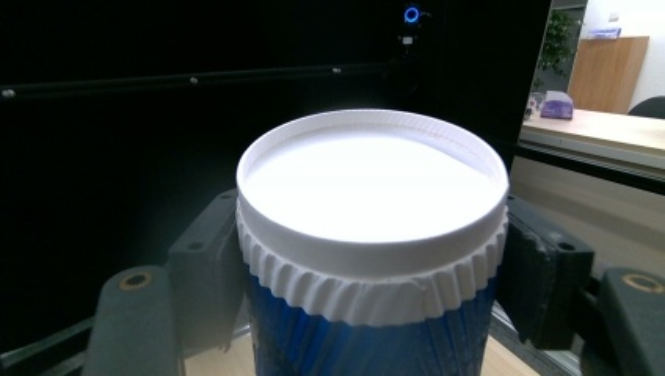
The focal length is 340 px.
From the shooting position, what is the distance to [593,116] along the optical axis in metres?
1.758

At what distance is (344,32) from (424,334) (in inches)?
56.46

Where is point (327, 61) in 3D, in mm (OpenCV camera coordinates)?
(-19, -489, 1325)

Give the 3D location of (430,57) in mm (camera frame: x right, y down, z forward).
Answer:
(465, -615, 1603)

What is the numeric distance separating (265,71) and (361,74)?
425 mm

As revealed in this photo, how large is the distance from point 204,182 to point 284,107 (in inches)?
14.91

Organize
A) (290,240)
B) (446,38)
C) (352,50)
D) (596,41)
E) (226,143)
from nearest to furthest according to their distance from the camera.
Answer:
(290,240)
(226,143)
(352,50)
(446,38)
(596,41)

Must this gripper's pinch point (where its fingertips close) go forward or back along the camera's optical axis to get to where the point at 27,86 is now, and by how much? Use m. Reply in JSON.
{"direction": "forward", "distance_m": 0.693}

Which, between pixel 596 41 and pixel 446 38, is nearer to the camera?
pixel 446 38

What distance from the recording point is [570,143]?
141.7 centimetres

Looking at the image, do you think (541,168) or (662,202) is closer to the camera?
(662,202)

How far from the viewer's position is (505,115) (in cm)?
133.9

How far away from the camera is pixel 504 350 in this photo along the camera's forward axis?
539mm

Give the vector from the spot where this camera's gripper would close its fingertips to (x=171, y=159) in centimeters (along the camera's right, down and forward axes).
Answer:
(-49.5, -9.3, 91.9)

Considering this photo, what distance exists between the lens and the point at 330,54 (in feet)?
4.351

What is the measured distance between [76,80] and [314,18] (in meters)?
0.782

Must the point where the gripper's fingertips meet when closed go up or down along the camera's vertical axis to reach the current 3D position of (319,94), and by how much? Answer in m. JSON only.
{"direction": "up", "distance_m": 0.357}

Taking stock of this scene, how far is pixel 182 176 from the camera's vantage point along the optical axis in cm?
106.5

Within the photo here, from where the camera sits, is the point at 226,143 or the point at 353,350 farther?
the point at 226,143

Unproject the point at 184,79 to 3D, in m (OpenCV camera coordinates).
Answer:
(-0.431, -0.317, 0.992)

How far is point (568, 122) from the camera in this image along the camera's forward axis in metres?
1.639

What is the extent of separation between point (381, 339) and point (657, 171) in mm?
1576

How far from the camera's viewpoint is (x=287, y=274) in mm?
61

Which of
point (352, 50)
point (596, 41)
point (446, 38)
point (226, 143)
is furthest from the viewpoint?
point (596, 41)

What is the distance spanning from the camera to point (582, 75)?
4.522 meters

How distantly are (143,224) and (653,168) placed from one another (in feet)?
5.632

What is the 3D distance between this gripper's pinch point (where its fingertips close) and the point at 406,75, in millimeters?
1589
